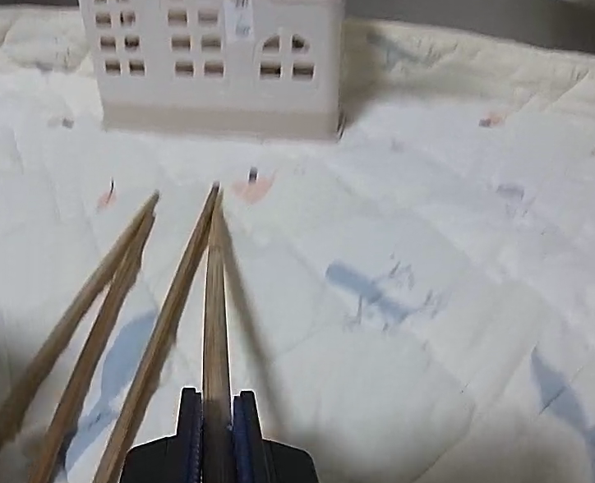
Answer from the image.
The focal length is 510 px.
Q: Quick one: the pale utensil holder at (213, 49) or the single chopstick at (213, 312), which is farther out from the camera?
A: pale utensil holder
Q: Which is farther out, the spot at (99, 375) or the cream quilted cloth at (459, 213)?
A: cream quilted cloth at (459, 213)
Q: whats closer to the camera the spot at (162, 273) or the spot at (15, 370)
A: spot at (15, 370)
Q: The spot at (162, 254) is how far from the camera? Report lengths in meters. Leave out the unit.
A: 0.258
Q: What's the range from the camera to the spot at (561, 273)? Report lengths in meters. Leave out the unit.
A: 0.253
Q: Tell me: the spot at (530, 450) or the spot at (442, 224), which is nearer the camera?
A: spot at (530, 450)
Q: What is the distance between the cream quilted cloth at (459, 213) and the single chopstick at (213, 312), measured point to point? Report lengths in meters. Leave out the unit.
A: 0.164
